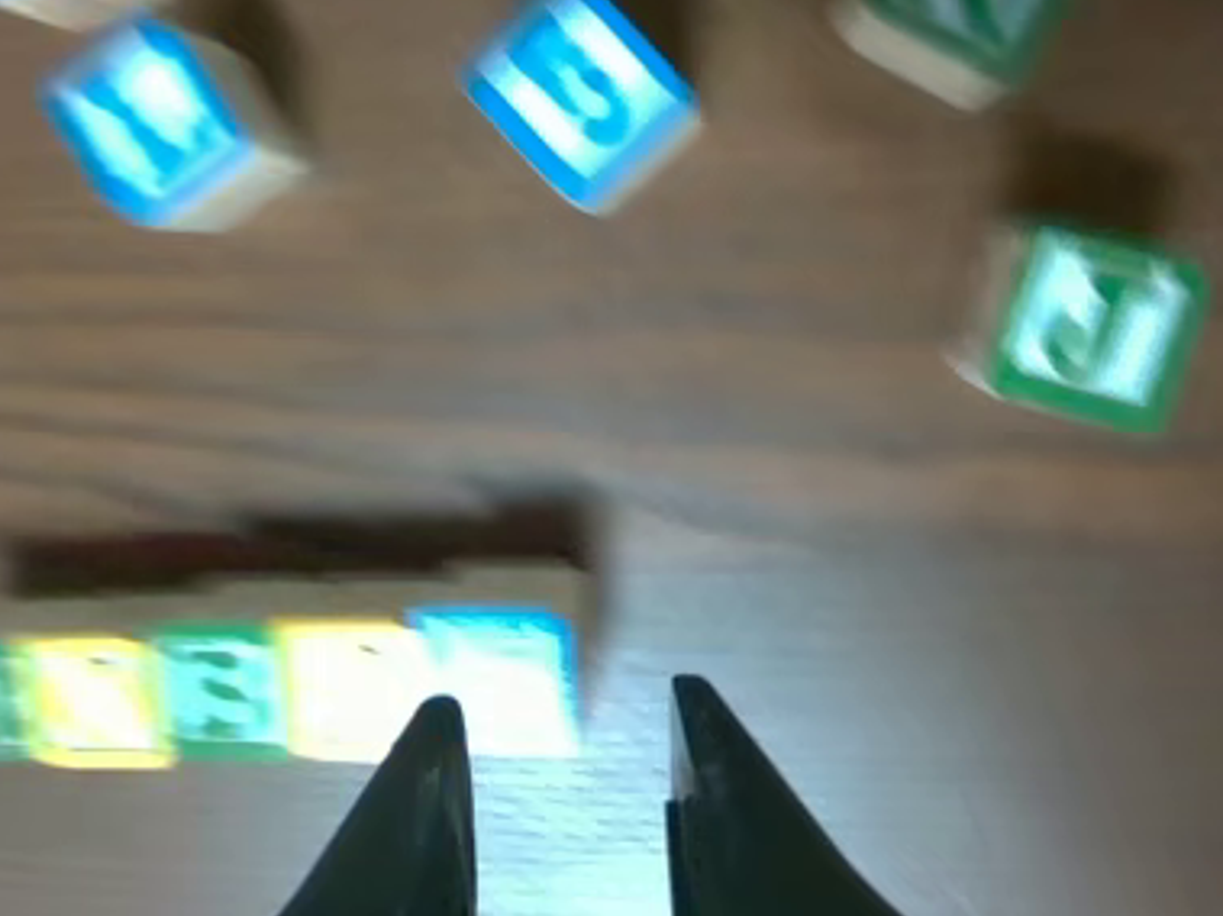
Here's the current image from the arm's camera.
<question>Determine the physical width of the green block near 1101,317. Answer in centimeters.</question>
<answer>about 3.1 cm</answer>
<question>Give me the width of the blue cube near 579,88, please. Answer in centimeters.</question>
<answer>about 3.7 cm</answer>
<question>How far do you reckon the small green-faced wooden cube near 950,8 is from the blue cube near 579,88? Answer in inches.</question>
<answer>about 2.6 in</answer>
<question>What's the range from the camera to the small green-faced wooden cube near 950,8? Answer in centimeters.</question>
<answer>about 17.7 cm</answer>
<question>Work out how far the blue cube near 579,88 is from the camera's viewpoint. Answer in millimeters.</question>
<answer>about 191 mm</answer>
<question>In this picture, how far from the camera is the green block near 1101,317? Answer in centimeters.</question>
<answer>about 17.9 cm</answer>
